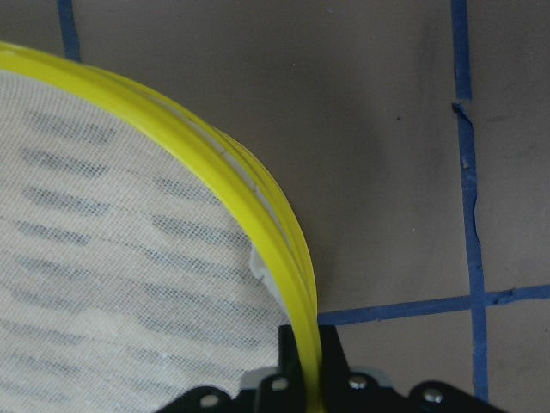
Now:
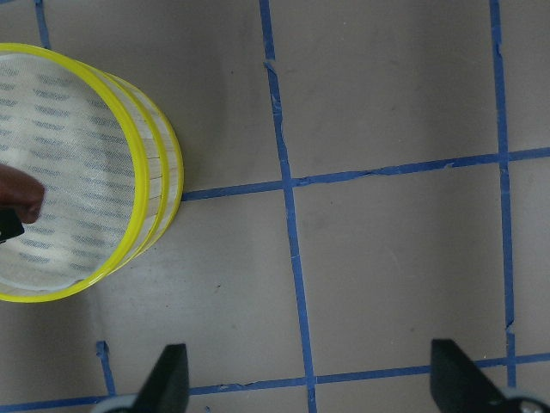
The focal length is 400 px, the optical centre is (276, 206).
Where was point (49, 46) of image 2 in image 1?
[82, 62]
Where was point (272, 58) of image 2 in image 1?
[467, 98]
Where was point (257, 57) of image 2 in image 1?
[442, 94]
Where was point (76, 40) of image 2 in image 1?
[130, 55]
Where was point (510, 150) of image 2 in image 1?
out of view
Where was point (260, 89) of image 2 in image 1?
[445, 148]
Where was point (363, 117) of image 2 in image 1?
out of view
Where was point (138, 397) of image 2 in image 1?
on the gripper
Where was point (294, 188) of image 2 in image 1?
[488, 308]
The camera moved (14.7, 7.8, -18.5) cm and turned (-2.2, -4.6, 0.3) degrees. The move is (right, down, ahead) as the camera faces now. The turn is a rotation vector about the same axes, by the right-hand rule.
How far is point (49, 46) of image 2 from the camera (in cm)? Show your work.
Same point in image 1: (82, 62)
Lens distortion: small
Corrected for the turn = (82, 62) rotated by (2.2, 4.6, -0.3) degrees = (117, 51)
Shift in x = 117 - 49 = 68 px
Pixels from centre = 117 - 276 = -159 px
Depth = (focal length × move right - pixels from centre × move ahead) / shift = (400 × 14.7 - (-159) × (-18.5)) / 68 = (5880 - 2941.5) / 68 = 2938.5 / 68 = 43.2 cm
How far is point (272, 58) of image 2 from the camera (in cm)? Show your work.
Same point in image 1: (467, 98)
Lens distortion: small
Corrected for the turn = (467, 98) rotated by (2.2, 4.6, -0.3) degrees = (510, 75)
Shift in x = 510 - 272 = 238 px
Pixels from centre = 510 - 276 = 234 px
Depth = (focal length × move right - pixels from centre × move ahead) / shift = (400 × 14.7 - 234 × (-18.5)) / 238 = (5880 - (-4329)) / 238 = 10209 / 238 = 42.9 cm
